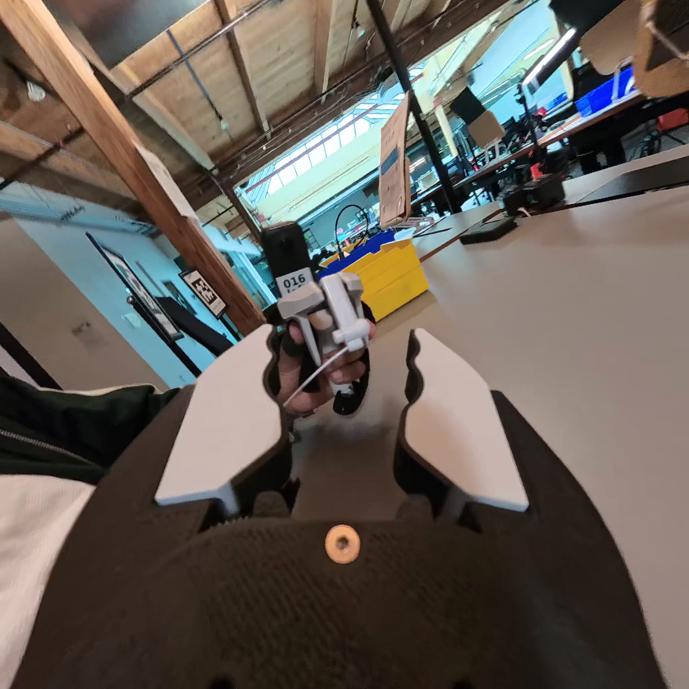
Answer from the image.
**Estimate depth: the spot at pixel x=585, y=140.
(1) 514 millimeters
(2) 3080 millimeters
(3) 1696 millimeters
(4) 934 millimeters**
3

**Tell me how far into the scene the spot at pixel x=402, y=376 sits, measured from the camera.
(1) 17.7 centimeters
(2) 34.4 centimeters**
2

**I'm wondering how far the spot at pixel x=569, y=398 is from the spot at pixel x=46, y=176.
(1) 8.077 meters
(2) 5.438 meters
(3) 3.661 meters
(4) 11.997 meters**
2

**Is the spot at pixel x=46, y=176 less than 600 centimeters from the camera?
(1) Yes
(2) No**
1

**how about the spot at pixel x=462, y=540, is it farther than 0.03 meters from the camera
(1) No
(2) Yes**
2

